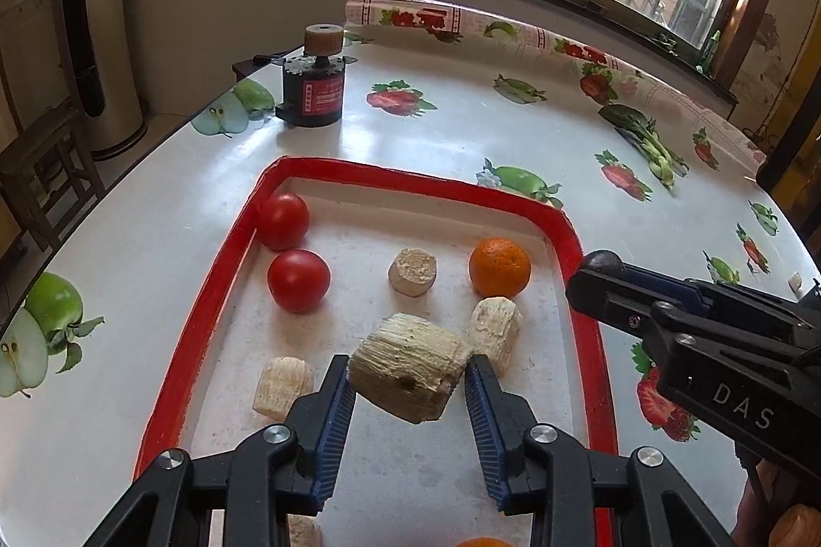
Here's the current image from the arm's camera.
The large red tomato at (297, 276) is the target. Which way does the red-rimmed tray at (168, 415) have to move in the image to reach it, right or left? Right.
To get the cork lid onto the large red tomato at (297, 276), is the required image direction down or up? Down.
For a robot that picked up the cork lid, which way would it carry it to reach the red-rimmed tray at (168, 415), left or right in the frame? Left.
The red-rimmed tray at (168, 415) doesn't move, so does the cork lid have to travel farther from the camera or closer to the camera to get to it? Closer.
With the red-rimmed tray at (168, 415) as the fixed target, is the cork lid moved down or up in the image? Down.
